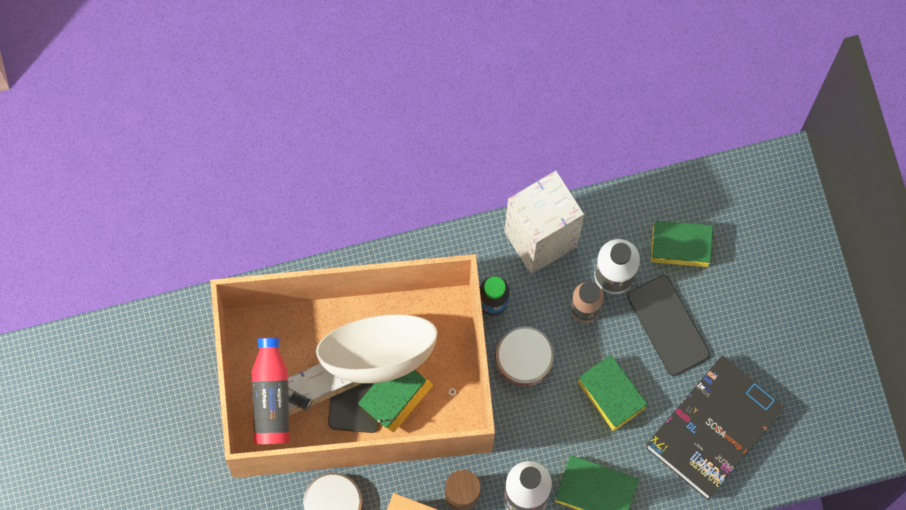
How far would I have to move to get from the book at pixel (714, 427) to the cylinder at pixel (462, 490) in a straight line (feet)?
~1.3ft.
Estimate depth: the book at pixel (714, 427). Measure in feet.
~13.8ft.
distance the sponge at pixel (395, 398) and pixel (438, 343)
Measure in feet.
~0.4ft.
